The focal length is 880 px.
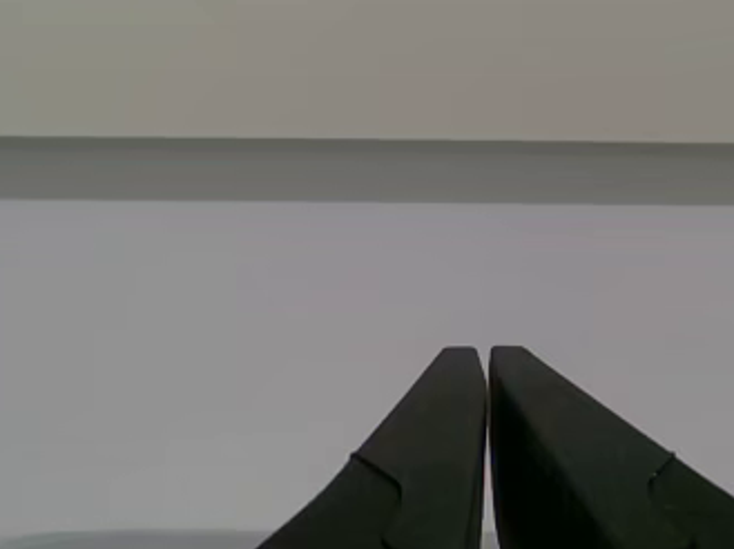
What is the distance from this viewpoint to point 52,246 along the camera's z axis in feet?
1.679

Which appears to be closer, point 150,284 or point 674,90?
point 674,90

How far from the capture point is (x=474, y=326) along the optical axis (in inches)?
20.89

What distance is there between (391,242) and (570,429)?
1.421ft

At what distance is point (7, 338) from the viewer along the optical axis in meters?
0.533

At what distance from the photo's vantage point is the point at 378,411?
0.552 metres

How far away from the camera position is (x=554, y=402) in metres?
0.086

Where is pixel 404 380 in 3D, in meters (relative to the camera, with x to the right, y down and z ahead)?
(0.024, 0.065, 0.544)

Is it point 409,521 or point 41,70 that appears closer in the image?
point 409,521

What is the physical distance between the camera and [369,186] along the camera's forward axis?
0.499m

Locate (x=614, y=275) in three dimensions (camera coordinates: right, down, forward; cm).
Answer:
(14.8, 0.1, 52.0)

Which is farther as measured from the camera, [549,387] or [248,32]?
[248,32]

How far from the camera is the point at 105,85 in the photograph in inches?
17.19

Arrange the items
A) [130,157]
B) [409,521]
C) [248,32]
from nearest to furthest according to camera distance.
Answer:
[409,521], [248,32], [130,157]

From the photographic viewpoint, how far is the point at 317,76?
0.435 metres

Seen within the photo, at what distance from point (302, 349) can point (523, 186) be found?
16.5 cm

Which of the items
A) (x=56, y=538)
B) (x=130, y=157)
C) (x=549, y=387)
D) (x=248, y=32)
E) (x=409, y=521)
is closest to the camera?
(x=409, y=521)

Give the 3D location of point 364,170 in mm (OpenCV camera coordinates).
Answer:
(-1, -59, 495)

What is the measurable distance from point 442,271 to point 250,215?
11.6 cm

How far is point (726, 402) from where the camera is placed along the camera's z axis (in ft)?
1.812

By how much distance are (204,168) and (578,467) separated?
44.4cm

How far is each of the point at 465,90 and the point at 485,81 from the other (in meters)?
0.011
